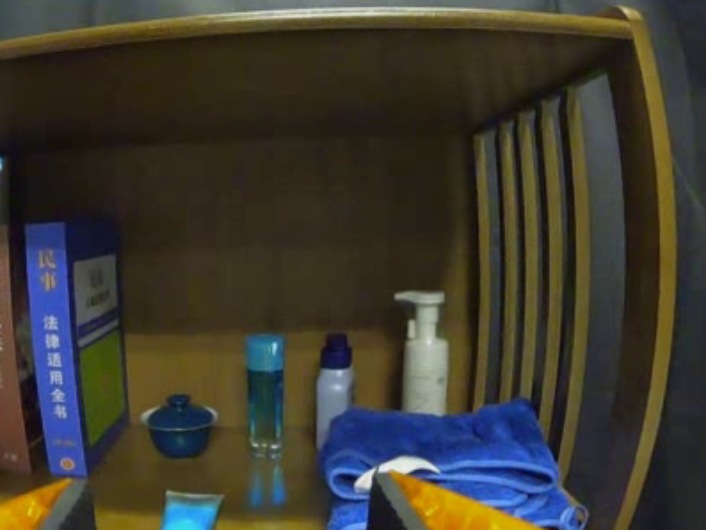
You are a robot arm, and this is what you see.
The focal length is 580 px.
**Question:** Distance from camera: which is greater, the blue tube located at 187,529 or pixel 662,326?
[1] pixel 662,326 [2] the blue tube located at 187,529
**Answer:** 2

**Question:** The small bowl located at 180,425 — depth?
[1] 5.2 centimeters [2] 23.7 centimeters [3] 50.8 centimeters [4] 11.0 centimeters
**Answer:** 3

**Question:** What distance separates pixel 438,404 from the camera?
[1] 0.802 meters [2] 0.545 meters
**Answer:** 2

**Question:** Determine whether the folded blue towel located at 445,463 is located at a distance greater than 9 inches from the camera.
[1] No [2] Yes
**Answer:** 2

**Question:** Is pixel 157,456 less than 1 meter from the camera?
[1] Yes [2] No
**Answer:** 1

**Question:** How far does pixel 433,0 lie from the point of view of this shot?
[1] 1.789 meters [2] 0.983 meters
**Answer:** 2

